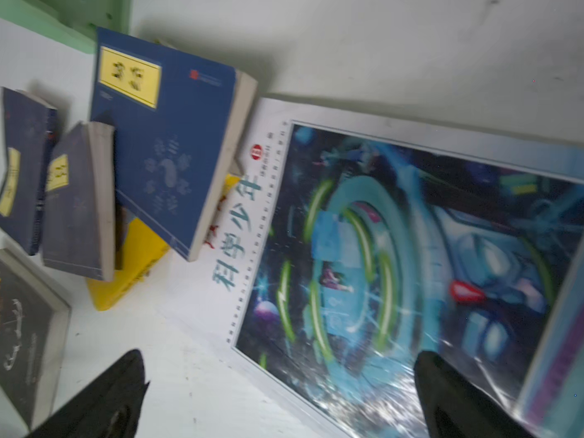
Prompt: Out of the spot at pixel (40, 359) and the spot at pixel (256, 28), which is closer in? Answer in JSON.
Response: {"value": "spot at pixel (256, 28)"}

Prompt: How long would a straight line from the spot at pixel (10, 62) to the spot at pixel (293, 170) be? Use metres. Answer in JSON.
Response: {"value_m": 0.563}

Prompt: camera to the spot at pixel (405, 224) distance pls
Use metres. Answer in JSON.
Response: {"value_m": 0.165}

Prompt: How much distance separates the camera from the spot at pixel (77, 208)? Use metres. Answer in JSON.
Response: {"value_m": 0.260}

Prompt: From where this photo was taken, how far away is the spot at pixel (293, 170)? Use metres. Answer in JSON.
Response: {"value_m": 0.197}

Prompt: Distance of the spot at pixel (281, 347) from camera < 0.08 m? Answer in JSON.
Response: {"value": false}

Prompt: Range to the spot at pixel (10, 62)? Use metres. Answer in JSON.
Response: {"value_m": 0.428}

